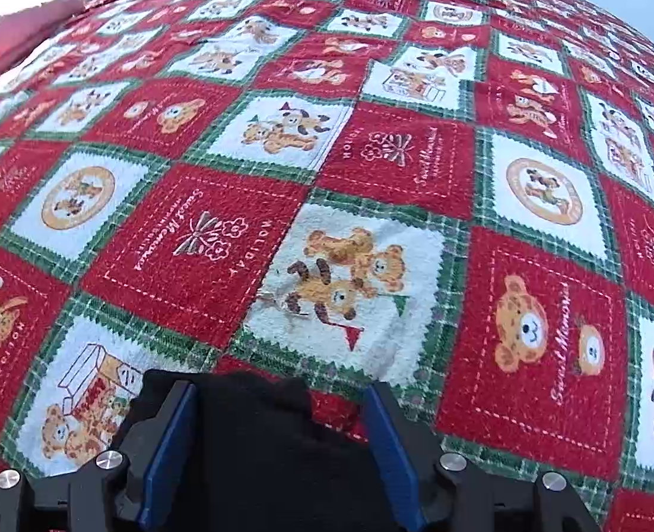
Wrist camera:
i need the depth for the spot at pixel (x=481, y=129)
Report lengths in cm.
21.8 cm
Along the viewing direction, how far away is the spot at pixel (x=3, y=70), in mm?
415 mm
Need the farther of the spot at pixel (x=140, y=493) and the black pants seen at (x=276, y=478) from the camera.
the black pants seen at (x=276, y=478)
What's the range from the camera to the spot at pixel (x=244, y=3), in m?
0.384 m
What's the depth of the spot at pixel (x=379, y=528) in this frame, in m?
0.091 m
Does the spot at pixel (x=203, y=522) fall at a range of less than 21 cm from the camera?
yes
